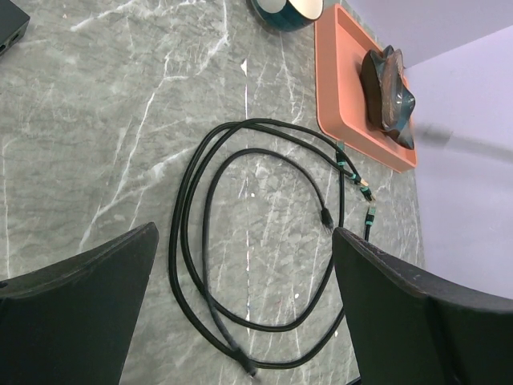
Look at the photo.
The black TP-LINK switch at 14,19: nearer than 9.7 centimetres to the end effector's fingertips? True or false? False.
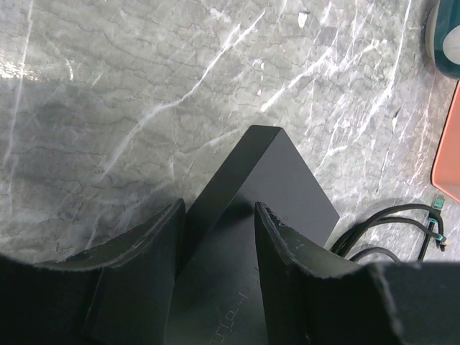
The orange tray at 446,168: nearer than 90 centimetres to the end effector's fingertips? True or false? True.
